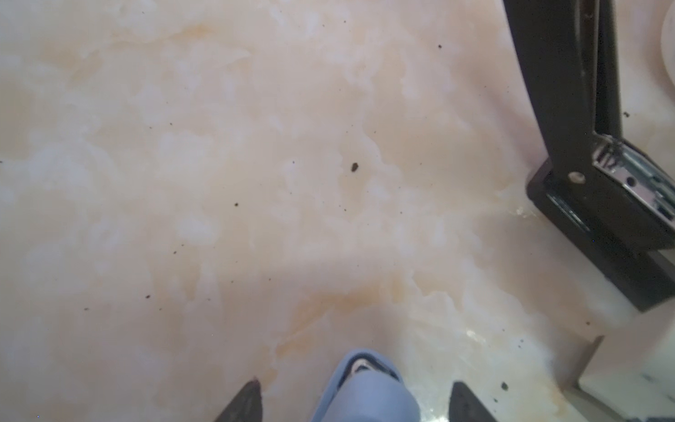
Straight-line distance, the surface at (296, 168) to the surface at (595, 37): 4 in.
In the comparison between the surface at (0, 370) and the surface at (595, 37), the closer to the camera is the surface at (595, 37).
The nearer to the camera, of the surface at (42, 404) and the surface at (348, 27), is the surface at (42, 404).
The z-distance from the camera to the surface at (296, 168) is 5 in.
